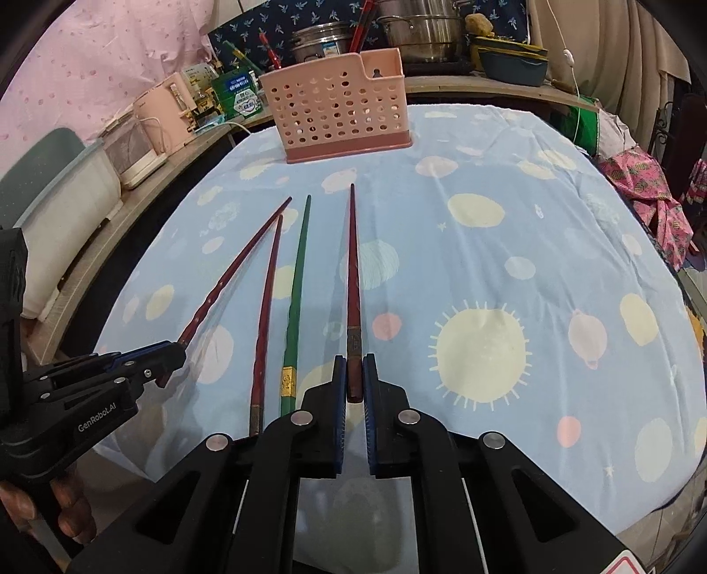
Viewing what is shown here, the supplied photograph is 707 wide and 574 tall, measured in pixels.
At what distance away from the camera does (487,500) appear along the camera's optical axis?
48mm

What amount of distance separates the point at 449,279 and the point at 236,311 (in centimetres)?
16.6

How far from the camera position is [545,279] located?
0.165 meters

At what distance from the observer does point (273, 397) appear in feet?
0.520

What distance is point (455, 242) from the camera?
0.203 meters

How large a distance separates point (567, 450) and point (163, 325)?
33.3 cm

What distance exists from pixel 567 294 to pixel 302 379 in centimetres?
19.3

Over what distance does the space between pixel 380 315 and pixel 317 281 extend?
0.060m

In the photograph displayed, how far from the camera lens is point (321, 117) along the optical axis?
0.305 meters

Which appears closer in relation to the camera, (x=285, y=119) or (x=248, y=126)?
(x=285, y=119)

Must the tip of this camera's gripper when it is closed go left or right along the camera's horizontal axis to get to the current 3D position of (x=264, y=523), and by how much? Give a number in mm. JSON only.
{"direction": "left", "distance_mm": 19}

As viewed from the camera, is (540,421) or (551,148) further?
(551,148)

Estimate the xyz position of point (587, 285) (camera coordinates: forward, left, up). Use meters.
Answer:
(0.153, -0.177, 0.009)

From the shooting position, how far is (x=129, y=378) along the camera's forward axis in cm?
9.9

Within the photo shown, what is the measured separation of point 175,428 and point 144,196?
0.476m

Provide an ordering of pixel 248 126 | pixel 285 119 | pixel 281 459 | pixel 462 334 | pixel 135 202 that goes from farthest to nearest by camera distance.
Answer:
pixel 248 126 → pixel 135 202 → pixel 285 119 → pixel 462 334 → pixel 281 459

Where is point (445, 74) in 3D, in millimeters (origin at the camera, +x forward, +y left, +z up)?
(618, -285, 701)

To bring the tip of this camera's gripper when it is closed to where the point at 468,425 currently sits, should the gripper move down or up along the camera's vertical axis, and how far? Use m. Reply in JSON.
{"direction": "down", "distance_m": 0.033}

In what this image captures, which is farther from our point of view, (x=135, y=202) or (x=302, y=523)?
(x=135, y=202)

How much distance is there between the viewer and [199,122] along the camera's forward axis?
2.535ft

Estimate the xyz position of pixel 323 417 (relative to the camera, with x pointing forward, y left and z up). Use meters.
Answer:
(0.080, 0.010, -0.038)

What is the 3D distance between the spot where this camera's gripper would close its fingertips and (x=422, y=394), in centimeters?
4.3

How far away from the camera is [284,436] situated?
0.219 ft

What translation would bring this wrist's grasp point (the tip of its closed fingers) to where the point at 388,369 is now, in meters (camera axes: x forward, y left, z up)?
(0.027, -0.018, -0.006)

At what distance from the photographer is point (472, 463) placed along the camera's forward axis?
2.37 inches

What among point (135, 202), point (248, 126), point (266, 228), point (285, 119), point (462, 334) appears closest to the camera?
point (462, 334)

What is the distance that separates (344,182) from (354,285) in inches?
6.45
